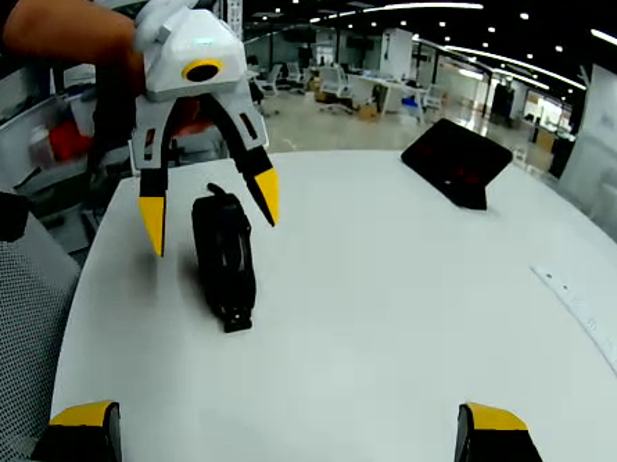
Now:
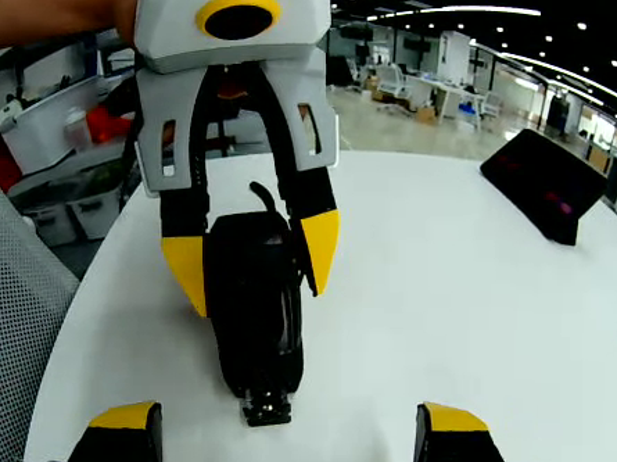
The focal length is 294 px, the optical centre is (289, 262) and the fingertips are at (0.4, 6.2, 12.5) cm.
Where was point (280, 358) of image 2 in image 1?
[240, 274]
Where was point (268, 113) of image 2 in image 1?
[220, 120]
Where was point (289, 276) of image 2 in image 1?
[242, 228]
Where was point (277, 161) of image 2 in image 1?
[231, 146]
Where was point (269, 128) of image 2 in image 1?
[222, 128]
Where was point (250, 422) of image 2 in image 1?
[226, 328]
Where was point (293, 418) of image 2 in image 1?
[253, 323]
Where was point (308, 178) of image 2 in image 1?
[253, 153]
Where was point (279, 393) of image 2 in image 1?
[242, 308]
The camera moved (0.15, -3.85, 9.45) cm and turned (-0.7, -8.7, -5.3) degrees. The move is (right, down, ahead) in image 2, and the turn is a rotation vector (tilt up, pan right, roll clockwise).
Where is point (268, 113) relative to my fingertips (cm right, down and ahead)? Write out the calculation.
Same point in image 1: (220, 120)
Lens distortion: too large to triangulate
Depth ≈ 13.6 cm
Right of the camera ≈ -1.1 cm
Down from the camera ≈ -7.6 cm
Offset = (right, down, depth) - fingertips = (-1.1, -7.6, 13.6) - (0.4, 6.2, 12.5) = (-1.5, -13.8, 1.1) cm
Between the fingers? no
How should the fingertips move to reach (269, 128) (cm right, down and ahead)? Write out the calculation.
Same point in image 1: (222, 128)
Lens distortion: too large to triangulate
Depth ≈ 14.1 cm
Right of the camera ≈ -1.0 cm
Down from the camera ≈ -6.9 cm
Offset = (right, down, depth) - fingertips = (-1.0, -6.9, 14.1) - (0.4, 6.2, 12.5) = (-1.4, -13.1, 1.6) cm
Between the fingers? no
